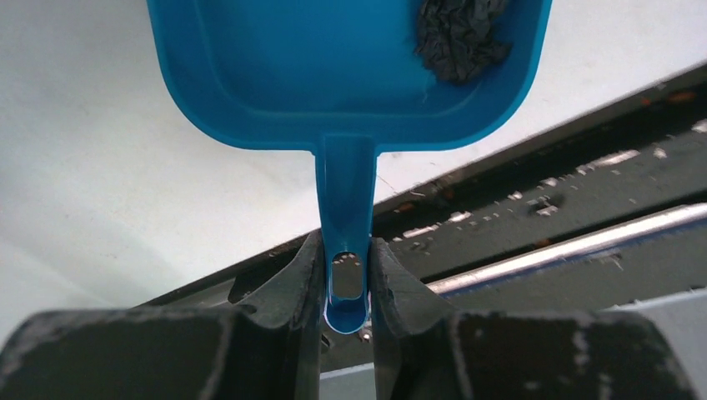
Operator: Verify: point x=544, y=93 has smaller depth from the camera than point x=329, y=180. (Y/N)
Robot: N
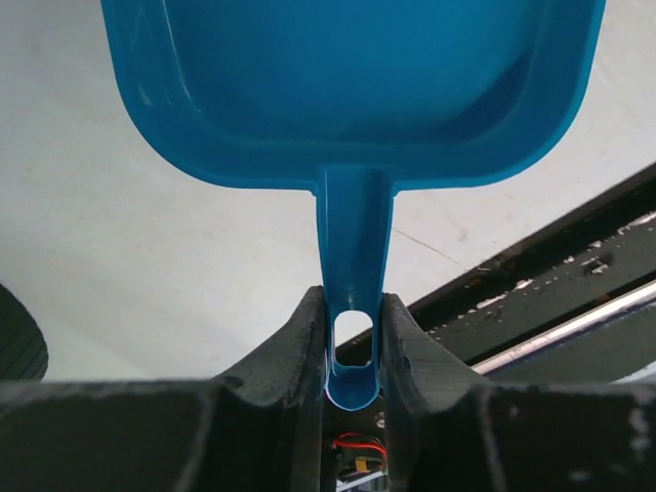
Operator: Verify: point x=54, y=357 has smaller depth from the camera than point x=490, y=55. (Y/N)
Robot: N
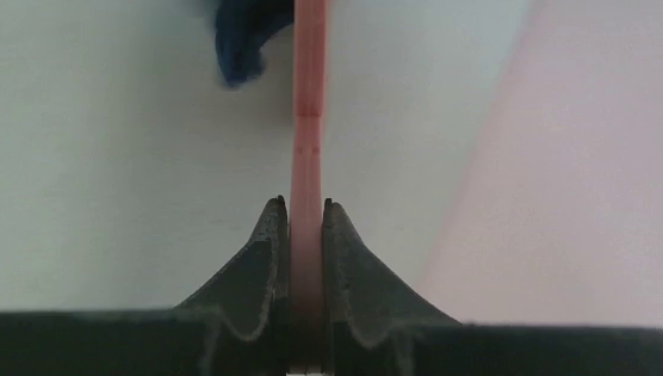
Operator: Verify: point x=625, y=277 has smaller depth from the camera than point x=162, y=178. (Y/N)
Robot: N
